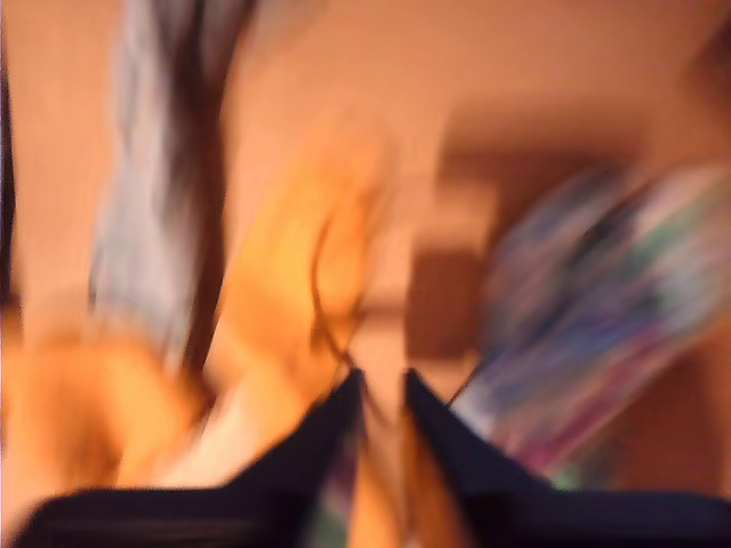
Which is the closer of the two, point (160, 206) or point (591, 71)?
point (160, 206)

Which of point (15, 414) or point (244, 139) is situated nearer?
point (15, 414)

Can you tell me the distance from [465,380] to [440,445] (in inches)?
8.03

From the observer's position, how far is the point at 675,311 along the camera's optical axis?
0.864 ft

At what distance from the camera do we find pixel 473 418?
0.869 feet

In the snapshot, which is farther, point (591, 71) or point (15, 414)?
point (591, 71)

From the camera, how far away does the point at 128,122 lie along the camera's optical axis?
24.1 centimetres

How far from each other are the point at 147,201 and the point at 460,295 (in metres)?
0.17

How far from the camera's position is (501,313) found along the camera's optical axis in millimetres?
282

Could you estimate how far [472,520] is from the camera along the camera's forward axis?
70 millimetres

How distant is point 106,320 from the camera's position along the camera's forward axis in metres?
0.26

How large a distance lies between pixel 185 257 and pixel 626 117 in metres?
0.25

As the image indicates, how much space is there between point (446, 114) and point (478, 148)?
0.03 metres

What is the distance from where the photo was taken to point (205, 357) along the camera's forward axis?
28.0 centimetres

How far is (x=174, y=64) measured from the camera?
0.765ft

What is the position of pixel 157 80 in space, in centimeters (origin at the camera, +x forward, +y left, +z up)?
(22.6, 9.4, 8.5)

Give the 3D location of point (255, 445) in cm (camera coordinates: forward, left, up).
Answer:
(27.8, 6.3, -9.1)

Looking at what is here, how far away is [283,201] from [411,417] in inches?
7.93

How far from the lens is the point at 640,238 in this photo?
0.27 m

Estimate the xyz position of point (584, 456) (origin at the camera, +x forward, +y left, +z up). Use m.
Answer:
(0.267, -0.108, -0.092)

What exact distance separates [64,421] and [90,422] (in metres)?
0.01
